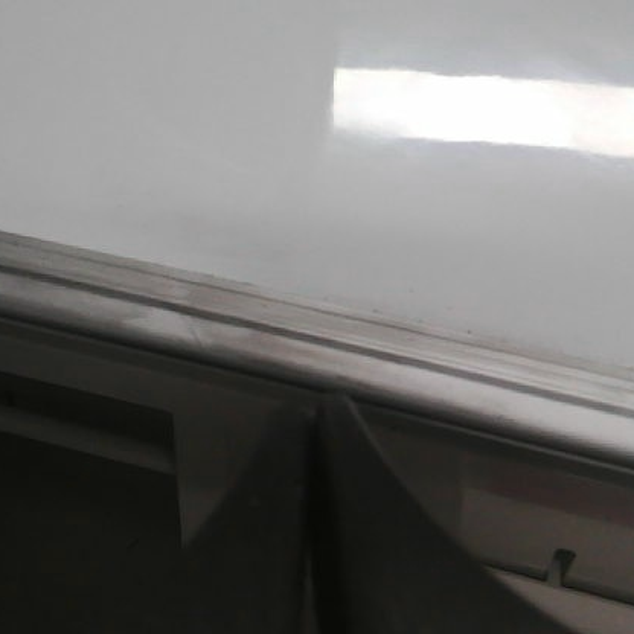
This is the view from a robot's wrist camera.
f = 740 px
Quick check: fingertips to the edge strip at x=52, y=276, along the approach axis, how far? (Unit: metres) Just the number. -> 0.08
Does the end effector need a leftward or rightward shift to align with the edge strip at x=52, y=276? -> left
